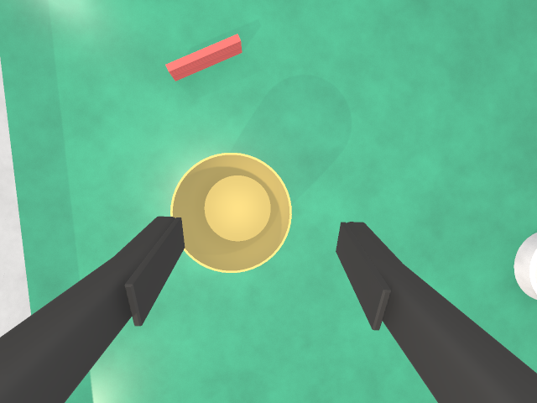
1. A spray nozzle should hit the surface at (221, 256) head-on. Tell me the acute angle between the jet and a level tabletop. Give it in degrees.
10°
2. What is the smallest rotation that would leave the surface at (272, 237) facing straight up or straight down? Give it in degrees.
80°
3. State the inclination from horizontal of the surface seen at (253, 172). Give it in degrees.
77°
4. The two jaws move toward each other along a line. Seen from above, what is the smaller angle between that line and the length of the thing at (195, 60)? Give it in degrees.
26°
